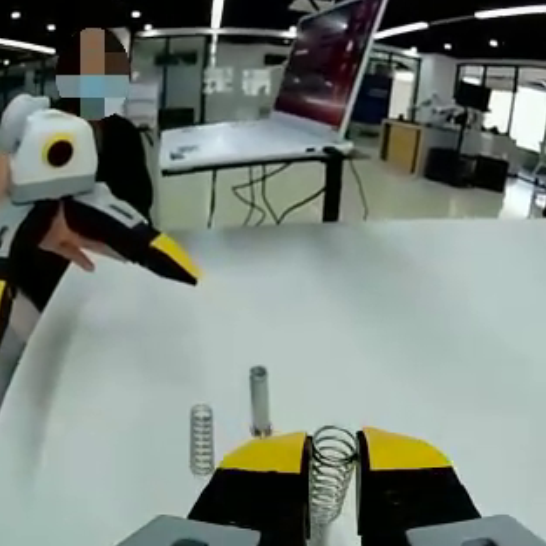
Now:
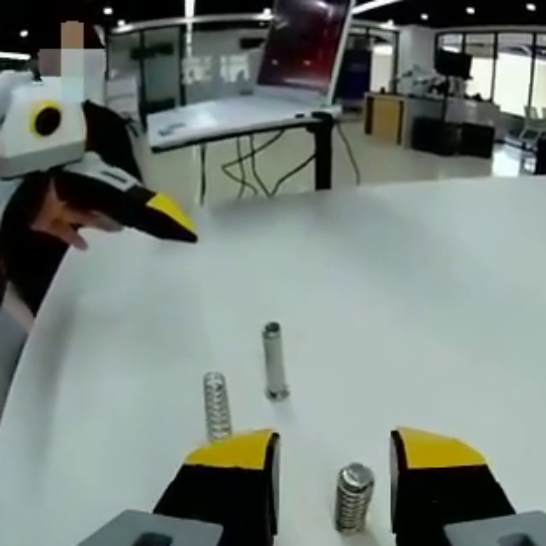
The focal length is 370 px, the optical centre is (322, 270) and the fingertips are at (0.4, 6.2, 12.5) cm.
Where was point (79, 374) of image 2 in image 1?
[75, 384]
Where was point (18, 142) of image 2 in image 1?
[30, 170]
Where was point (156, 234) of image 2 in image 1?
[157, 272]
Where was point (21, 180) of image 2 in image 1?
[32, 206]
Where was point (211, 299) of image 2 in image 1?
[208, 328]
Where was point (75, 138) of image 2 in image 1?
[86, 171]
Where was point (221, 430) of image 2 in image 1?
[203, 460]
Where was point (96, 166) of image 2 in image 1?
[105, 199]
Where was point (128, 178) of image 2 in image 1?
[134, 214]
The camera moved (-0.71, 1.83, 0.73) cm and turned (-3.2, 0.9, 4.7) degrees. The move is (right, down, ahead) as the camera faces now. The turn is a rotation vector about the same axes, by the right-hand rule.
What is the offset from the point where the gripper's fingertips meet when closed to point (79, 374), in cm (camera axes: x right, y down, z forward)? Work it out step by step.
Same point in image 1: (75, 384)
Lens distortion: too large to triangulate
Estimated depth ≈ 24.2 cm
Right of the camera ≈ -19.6 cm
Down from the camera ≈ 8.3 cm
Offset = (right, down, depth) - fingertips = (-19.6, 8.3, 24.2) - (0.4, 6.2, 12.5) = (-20.0, 2.1, 11.7) cm
Would the fingertips close on that exact spot? no
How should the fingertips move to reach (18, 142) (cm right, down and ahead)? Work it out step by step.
Same point in image 1: (30, 170)
Lens distortion: too large to triangulate
Estimated depth ≈ 17.7 cm
Right of the camera ≈ -20.8 cm
Down from the camera ≈ -8.8 cm
Offset = (right, down, depth) - fingertips = (-20.8, -8.8, 17.7) - (0.4, 6.2, 12.5) = (-21.2, -15.0, 5.2) cm
Would the fingertips close on that exact spot? no
